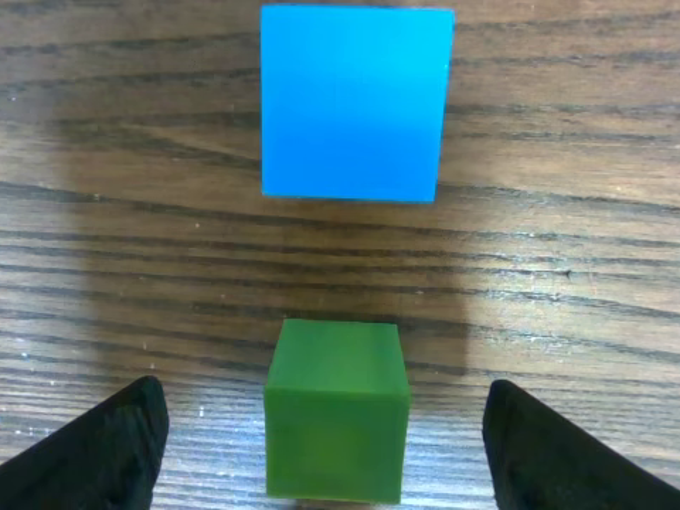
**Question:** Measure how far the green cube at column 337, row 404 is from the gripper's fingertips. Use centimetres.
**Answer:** About 2.0 cm.

